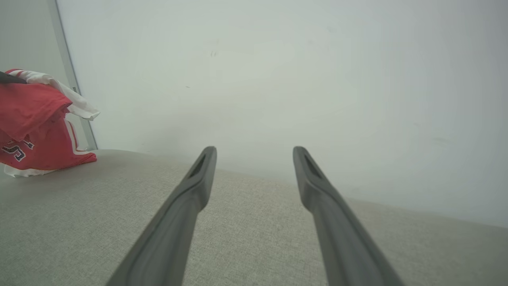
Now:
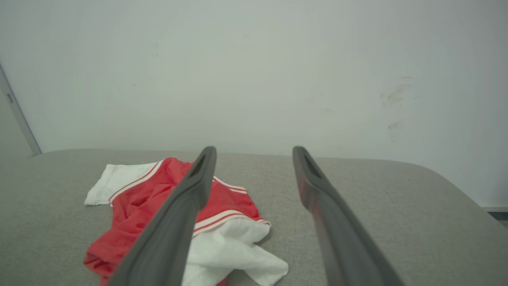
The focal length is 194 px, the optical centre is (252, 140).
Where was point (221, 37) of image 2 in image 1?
[296, 32]
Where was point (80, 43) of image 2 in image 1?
[141, 40]
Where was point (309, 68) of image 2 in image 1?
[421, 77]
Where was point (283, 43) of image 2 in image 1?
[386, 40]
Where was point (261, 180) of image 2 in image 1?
hidden
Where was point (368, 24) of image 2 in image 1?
out of view
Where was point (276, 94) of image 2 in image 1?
[364, 110]
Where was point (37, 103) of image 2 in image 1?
[99, 99]
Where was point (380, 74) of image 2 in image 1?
out of view
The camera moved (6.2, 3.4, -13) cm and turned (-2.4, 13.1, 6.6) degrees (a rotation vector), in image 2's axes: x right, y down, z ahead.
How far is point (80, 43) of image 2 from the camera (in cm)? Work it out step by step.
Same point in image 1: (141, 40)
Lens distortion: too large to triangulate
Depth by eye ≈ 63.1 cm
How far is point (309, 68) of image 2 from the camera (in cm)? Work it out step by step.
Same point in image 1: (421, 77)
Lens distortion: too large to triangulate
Depth by eye ≈ 56.1 cm
